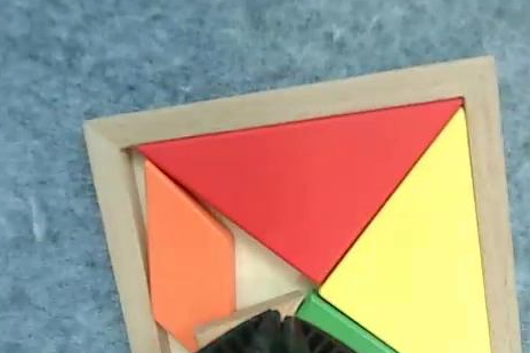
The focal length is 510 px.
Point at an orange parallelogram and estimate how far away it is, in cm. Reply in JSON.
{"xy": [190, 265], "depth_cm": 15.9}
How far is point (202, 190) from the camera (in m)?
0.155
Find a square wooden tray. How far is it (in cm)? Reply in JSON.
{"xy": [110, 242], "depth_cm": 16.3}
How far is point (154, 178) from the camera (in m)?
0.156
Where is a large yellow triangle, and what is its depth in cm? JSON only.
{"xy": [428, 265], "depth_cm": 15.4}
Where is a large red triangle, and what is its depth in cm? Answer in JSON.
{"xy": [303, 178], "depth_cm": 15.2}
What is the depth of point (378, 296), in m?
0.156
